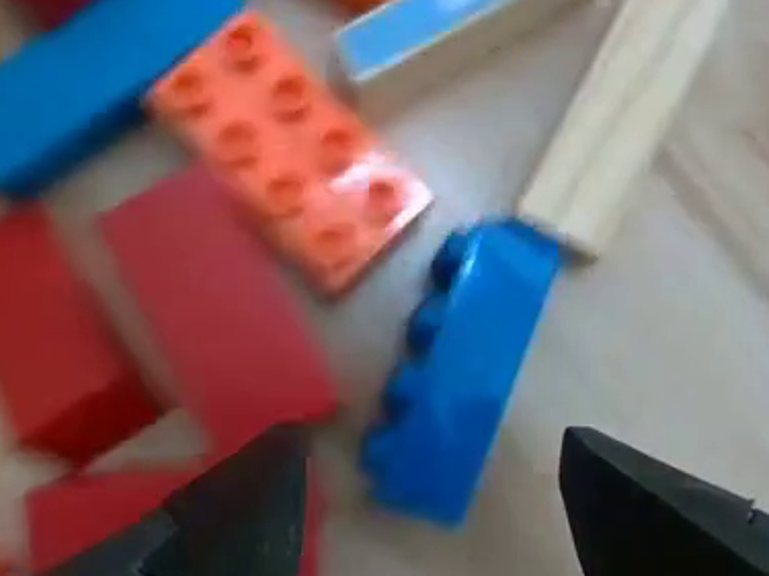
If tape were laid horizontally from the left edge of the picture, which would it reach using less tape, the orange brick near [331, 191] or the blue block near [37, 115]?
the blue block
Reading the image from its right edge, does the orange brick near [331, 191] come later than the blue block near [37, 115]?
no
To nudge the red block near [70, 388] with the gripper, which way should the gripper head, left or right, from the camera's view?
left
